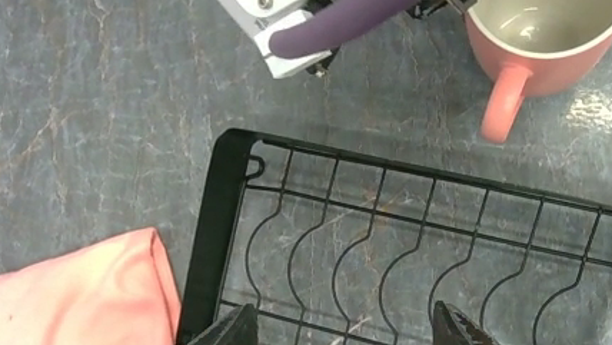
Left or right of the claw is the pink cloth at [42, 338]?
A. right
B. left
B.
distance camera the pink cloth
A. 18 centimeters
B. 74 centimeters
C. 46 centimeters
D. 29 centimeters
C.
